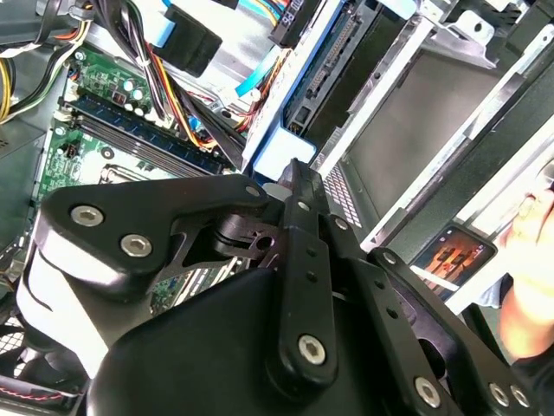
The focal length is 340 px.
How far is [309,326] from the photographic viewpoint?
6.9cm

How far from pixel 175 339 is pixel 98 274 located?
0.065ft

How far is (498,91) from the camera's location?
14.7 centimetres

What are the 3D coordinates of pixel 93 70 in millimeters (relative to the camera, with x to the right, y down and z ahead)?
(-152, -113, 282)

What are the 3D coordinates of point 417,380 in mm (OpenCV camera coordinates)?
(28, 35, 68)

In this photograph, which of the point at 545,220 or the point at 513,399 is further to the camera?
the point at 545,220

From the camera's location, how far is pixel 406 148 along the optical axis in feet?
0.763

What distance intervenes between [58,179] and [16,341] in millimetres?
149

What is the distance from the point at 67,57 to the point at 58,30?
0.138 feet

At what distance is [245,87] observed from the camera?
0.255m

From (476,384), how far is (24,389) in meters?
0.320

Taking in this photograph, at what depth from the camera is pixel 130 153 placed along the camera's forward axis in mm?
314

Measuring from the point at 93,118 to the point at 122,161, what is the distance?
0.054 meters

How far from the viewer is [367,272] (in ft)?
0.318

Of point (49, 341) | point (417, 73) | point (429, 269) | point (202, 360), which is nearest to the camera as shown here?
point (202, 360)

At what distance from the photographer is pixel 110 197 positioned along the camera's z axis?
0.079m

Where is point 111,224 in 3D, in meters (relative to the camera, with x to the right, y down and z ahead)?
(-0.035, 0.004, 0.072)

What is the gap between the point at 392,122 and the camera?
0.888 ft

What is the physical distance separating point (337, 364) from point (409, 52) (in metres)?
0.139

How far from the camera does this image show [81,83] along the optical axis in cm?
28.7

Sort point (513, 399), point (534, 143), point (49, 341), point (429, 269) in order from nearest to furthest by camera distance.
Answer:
point (513, 399) → point (49, 341) → point (534, 143) → point (429, 269)

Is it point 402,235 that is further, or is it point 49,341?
point 49,341

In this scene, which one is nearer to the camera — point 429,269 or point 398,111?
point 398,111
